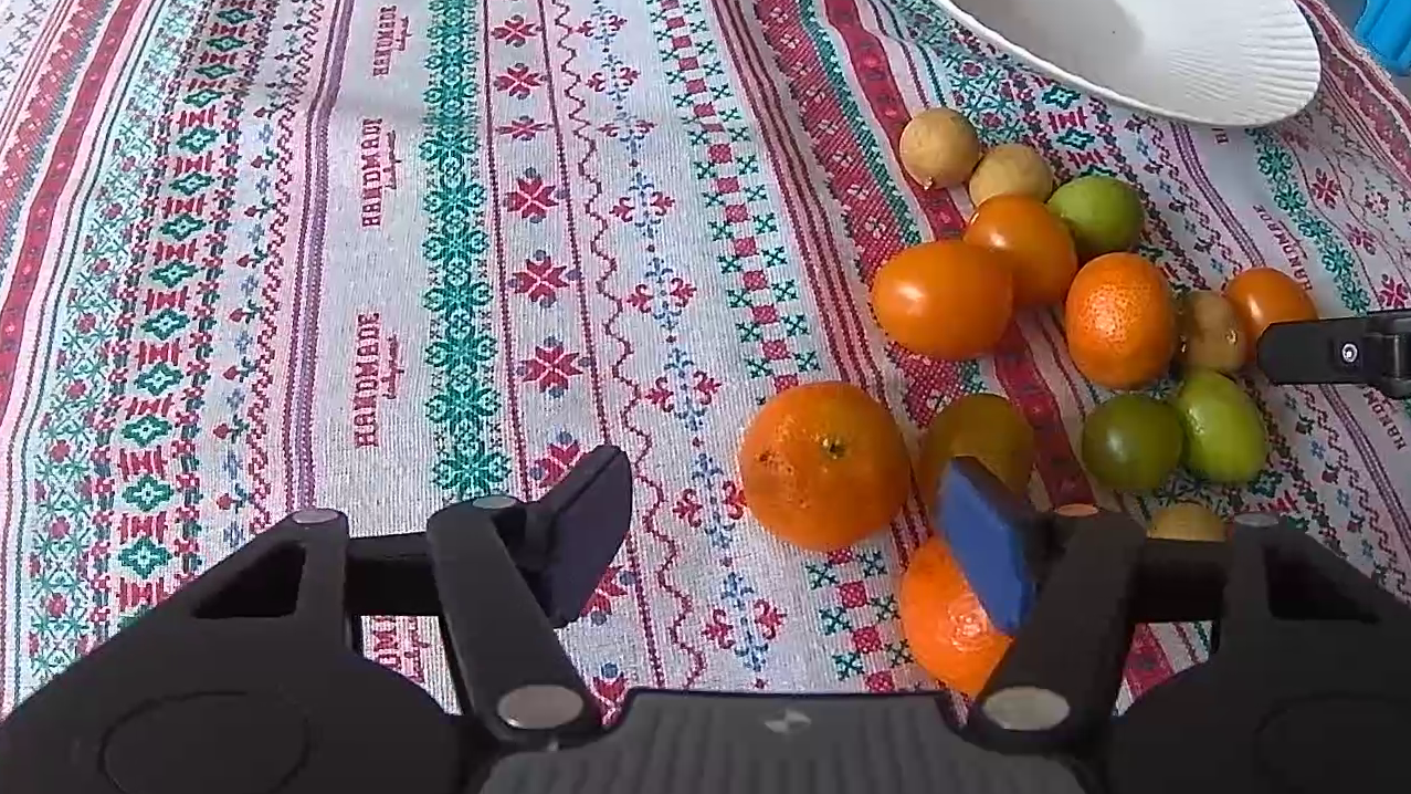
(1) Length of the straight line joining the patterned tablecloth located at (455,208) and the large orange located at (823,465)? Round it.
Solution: 0.13 m
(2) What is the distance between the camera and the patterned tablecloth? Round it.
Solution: 0.23 m
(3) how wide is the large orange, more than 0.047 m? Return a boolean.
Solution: false
